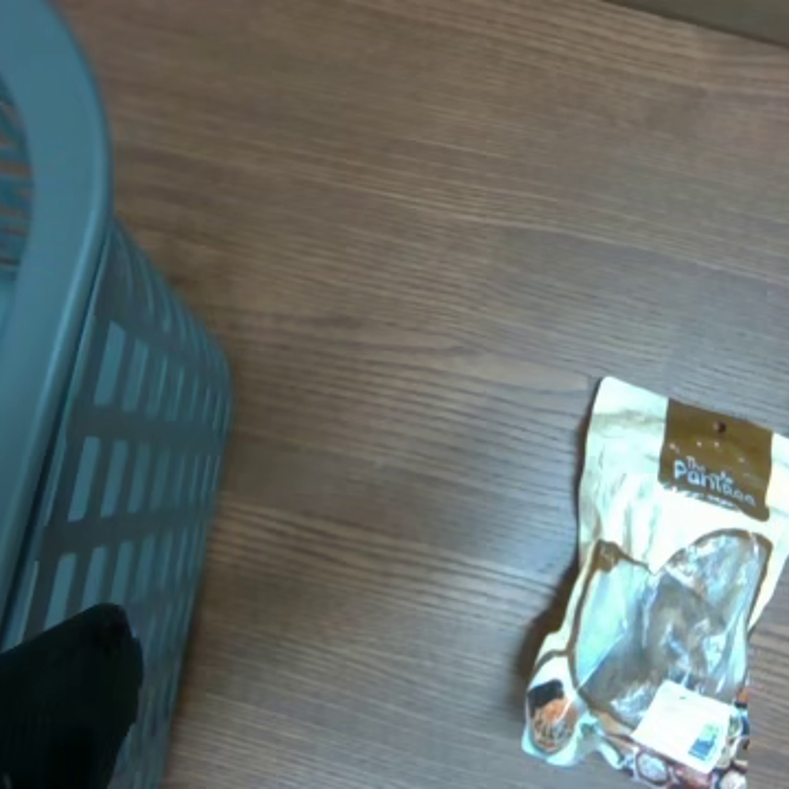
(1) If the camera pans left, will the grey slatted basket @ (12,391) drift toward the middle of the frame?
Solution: yes
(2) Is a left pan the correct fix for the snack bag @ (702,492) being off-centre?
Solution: no
